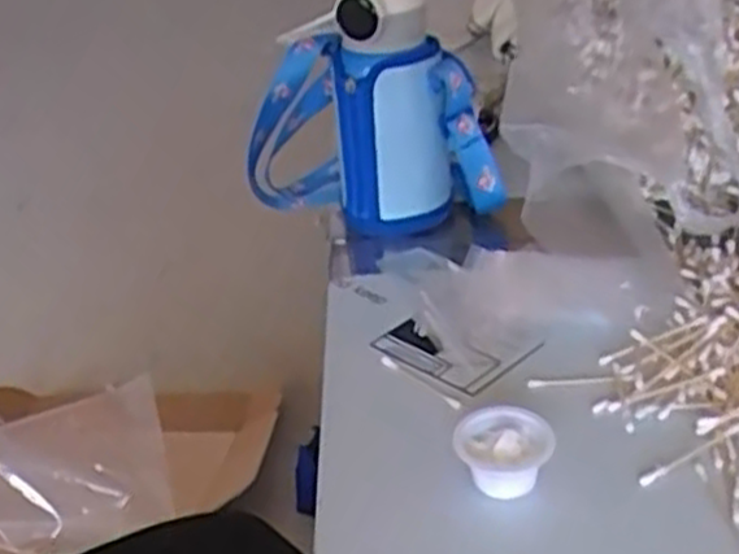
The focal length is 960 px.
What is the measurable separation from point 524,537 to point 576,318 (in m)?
0.199

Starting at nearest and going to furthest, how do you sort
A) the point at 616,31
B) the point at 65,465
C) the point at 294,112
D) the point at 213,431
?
the point at 616,31 → the point at 294,112 → the point at 65,465 → the point at 213,431

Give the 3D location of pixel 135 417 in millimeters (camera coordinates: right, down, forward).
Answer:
(-281, 169, 1155)

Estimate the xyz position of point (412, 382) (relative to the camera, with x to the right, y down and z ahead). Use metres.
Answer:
(0.028, 0.068, 0.628)

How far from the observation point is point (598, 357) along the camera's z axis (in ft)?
2.057

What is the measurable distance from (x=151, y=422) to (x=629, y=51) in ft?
2.334

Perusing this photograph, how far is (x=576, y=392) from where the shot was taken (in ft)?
1.960

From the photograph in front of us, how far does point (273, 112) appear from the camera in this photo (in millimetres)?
842

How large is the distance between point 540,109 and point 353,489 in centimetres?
34.9

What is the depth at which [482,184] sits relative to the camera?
78.6 centimetres

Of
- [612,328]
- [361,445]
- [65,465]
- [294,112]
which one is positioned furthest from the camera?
[65,465]

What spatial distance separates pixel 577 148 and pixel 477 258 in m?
0.112

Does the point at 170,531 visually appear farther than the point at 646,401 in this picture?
No

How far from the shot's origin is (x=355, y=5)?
2.429 ft

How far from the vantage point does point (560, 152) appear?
2.273 feet

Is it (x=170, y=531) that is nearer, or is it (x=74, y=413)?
(x=170, y=531)

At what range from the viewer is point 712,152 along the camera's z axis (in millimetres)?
703

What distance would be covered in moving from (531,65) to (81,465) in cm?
67.8

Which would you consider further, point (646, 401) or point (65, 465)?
point (65, 465)

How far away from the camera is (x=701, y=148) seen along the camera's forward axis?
0.709 metres

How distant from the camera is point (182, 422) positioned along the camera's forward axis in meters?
1.319

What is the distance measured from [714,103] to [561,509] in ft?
1.040

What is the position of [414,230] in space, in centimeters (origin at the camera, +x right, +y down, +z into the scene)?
(3.8, -3.9, 80.8)
